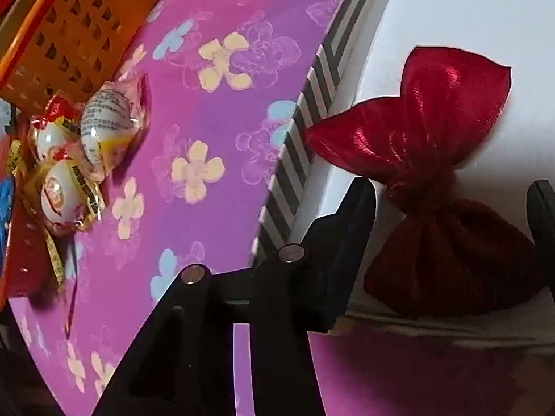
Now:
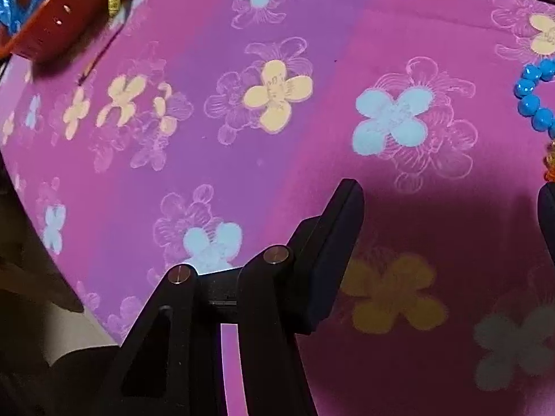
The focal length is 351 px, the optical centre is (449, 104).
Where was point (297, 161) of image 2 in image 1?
out of view
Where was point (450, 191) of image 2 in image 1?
out of view
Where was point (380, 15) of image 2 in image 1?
hidden
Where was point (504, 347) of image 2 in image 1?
out of view
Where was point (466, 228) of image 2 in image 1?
out of view
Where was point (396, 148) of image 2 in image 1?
out of view
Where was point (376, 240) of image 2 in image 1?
out of view
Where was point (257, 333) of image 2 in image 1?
on the gripper
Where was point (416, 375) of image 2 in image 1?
out of view
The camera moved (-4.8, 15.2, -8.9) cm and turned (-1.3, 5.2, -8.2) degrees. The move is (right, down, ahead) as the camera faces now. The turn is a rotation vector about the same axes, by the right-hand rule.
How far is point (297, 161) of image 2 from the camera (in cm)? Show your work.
Match in image 1: out of view, so can't triangulate
Depth ≈ 14.7 cm
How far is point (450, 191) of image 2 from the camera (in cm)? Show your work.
Match in image 1: out of view, so can't triangulate
Depth ≈ 14.5 cm
